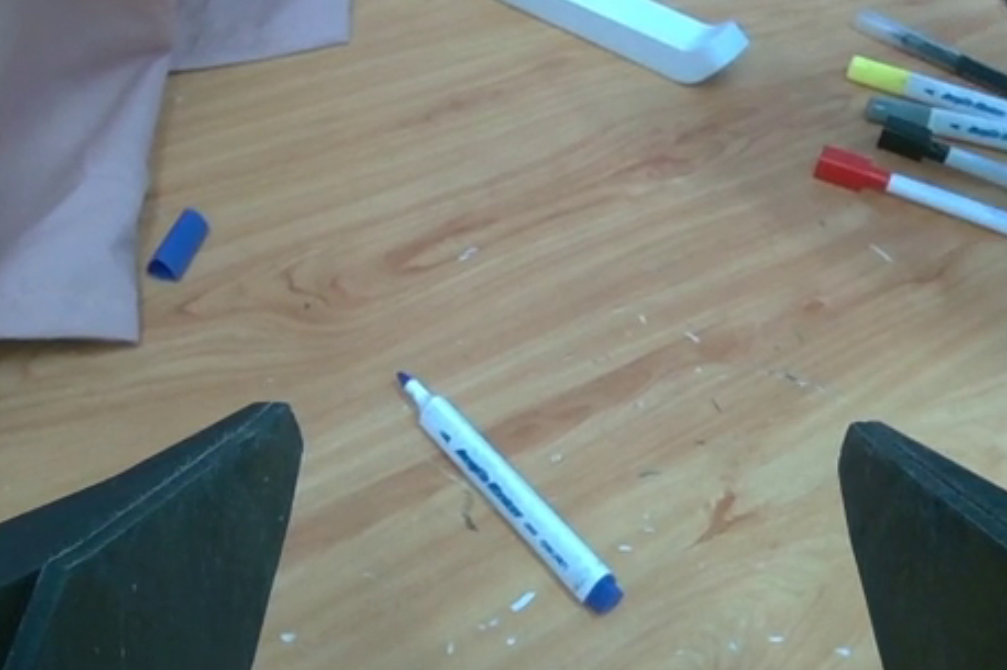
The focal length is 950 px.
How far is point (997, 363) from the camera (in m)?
0.380
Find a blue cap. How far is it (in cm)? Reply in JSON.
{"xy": [179, 242], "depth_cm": 36.6}
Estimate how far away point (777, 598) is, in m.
0.302
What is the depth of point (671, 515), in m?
0.319
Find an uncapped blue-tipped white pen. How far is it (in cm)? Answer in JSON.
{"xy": [502, 493], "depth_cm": 30.9}
